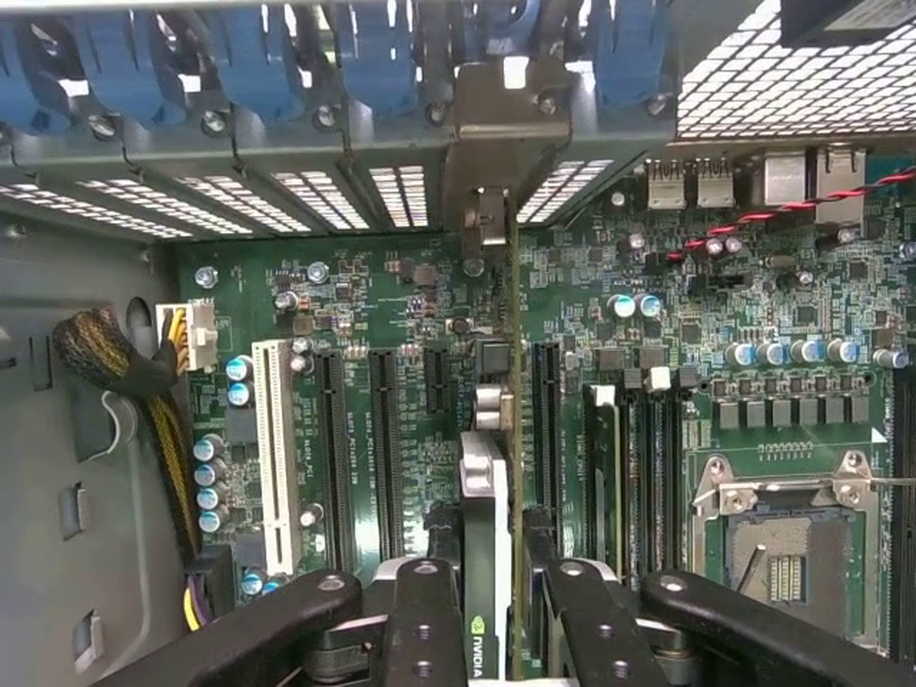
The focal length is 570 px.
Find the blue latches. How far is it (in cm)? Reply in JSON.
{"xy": [286, 57], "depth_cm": 9.0}
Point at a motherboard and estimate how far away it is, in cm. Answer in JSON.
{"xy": [358, 286], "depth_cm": 21.2}
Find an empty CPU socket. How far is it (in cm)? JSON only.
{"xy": [780, 551], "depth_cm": 22.2}
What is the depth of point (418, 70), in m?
0.10
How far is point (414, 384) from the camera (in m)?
0.21
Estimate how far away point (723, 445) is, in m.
0.22
